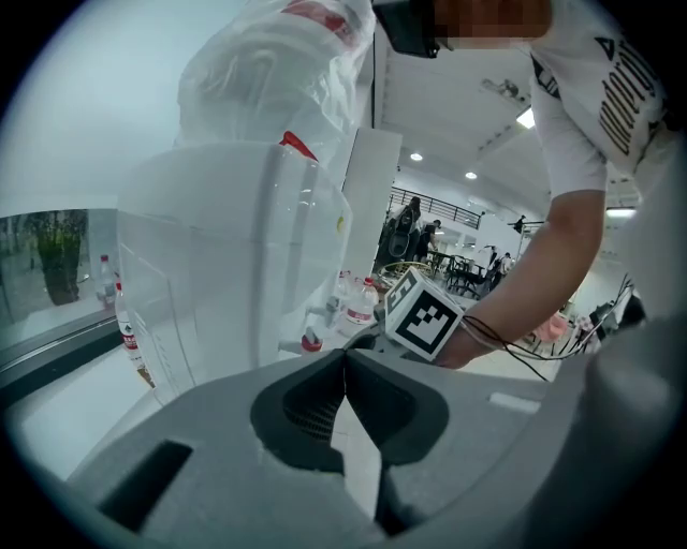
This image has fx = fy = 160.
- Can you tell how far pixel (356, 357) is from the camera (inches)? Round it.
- About 4 inches
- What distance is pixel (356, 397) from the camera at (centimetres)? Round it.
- About 8 centimetres
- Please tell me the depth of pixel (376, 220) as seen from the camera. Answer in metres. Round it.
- About 1.38 metres
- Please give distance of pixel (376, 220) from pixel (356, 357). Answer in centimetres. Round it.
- About 141 centimetres
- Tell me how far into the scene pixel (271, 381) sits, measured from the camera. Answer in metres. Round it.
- About 0.06 metres
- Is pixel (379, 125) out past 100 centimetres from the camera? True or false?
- True
